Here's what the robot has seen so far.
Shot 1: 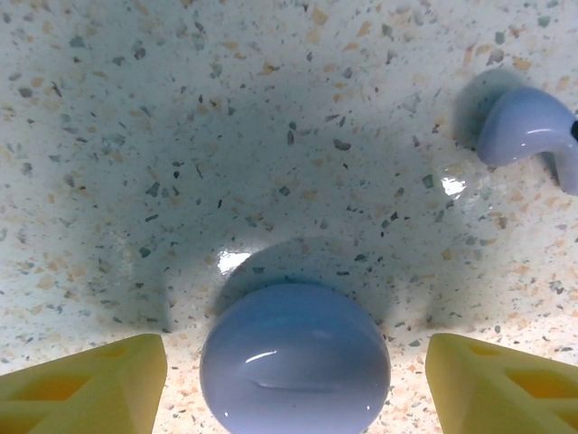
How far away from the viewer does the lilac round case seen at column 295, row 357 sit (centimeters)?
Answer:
I'd say 8.4 centimeters.
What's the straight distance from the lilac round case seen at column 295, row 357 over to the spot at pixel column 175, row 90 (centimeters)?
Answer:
roughly 6.6 centimeters
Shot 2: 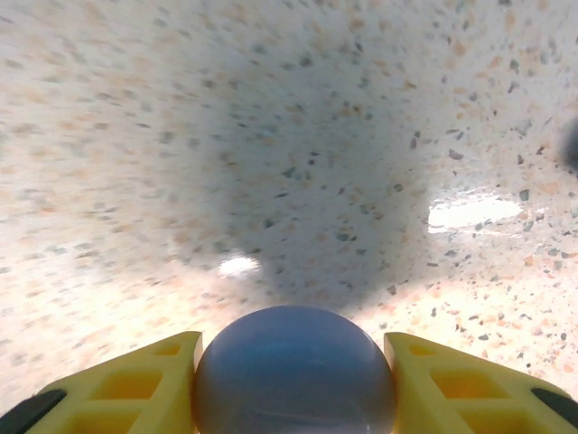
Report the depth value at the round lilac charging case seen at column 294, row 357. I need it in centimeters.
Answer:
Roughly 7.3 centimeters from the viewpoint.
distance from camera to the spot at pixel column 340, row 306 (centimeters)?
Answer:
I'd say 11.9 centimeters.
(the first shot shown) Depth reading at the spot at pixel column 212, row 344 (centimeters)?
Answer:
8.8 centimeters.
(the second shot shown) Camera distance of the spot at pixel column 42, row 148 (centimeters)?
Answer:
Depth: 11.1 centimeters.
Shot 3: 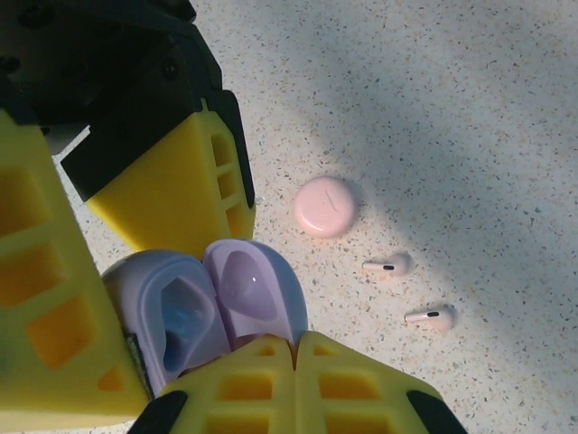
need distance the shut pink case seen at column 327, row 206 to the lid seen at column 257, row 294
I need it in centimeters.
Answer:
I get 18.8 centimeters.
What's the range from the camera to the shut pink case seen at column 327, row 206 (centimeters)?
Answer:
The shut pink case seen at column 327, row 206 sits about 27.0 centimeters away.
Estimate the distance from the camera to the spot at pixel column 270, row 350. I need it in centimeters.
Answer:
About 8.1 centimeters.
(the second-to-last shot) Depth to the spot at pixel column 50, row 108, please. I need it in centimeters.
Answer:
The spot at pixel column 50, row 108 sits about 10.5 centimeters away.
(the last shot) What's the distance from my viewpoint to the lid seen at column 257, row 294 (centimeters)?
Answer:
I'd estimate 8.8 centimeters.
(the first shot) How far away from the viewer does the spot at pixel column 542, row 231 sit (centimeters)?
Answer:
About 8.8 centimeters.
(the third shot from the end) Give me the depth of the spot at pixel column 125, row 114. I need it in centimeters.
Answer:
It's about 7.7 centimeters away.
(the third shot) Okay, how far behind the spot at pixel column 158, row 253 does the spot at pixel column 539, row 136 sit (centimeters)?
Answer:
My estimate is 20.5 centimeters.
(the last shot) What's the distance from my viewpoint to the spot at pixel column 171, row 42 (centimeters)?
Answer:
I'd say 9.6 centimeters.
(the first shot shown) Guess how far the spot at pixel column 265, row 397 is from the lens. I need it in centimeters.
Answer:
Estimated at 8.7 centimeters.
